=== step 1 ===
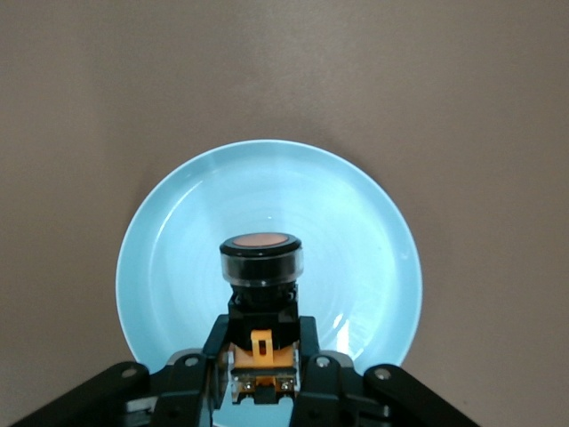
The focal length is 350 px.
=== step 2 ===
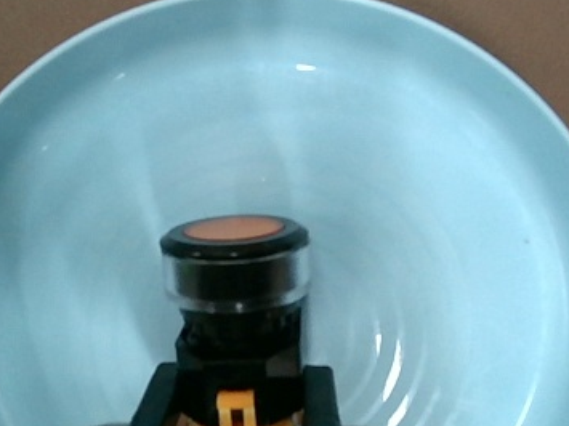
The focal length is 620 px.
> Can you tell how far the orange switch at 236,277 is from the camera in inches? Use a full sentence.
Seen from the camera, the orange switch at 236,277 lies at a depth of 5 inches.
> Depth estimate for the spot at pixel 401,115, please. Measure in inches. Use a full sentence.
The depth at the spot at pixel 401,115 is 6 inches.
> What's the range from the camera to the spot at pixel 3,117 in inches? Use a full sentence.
The range from the camera to the spot at pixel 3,117 is 6 inches.
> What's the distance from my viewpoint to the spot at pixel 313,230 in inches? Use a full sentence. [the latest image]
The range from the camera to the spot at pixel 313,230 is 7 inches.
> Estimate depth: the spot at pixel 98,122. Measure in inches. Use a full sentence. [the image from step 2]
The camera sees the spot at pixel 98,122 at a depth of 6 inches.
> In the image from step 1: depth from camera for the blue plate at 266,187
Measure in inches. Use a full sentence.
The distance between the lens and the blue plate at 266,187 is 8 inches.
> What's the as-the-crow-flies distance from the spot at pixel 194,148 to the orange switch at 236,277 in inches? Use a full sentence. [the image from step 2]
A straight line from the spot at pixel 194,148 to the orange switch at 236,277 would be 2 inches long.
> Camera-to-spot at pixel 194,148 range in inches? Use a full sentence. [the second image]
Along the camera's viewing axis, the spot at pixel 194,148 is 6 inches out.
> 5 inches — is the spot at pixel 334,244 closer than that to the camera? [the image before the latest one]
No.
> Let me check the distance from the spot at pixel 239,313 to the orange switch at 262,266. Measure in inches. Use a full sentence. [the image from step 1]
The spot at pixel 239,313 and the orange switch at 262,266 sit about 1 inch from each other.
